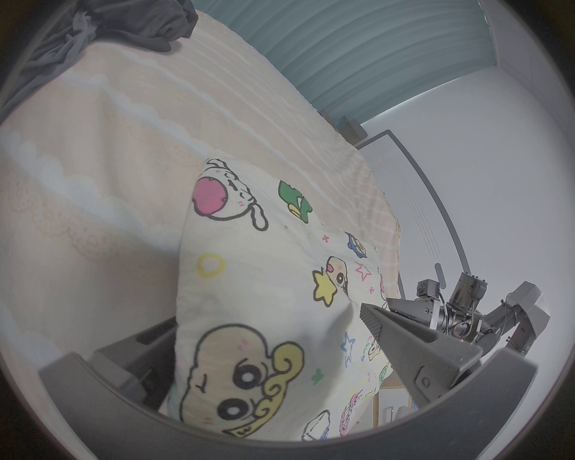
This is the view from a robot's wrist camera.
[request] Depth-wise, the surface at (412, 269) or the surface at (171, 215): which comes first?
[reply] The surface at (171, 215).
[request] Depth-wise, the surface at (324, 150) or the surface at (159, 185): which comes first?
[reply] The surface at (159, 185).
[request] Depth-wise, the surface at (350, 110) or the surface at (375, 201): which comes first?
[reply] The surface at (375, 201).
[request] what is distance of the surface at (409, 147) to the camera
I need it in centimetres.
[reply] 95.9 cm.
